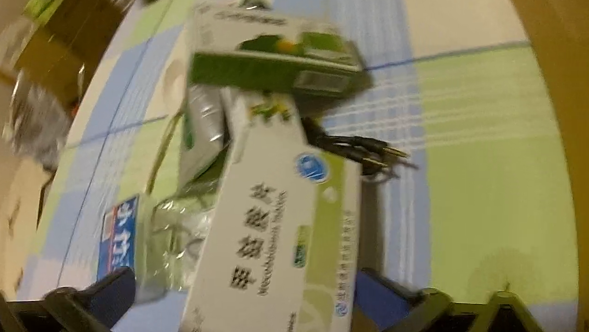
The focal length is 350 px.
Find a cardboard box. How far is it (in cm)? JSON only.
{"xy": [270, 296], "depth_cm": 12.4}
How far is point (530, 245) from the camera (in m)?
0.131
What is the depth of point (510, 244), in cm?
13.8
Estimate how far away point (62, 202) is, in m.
0.425
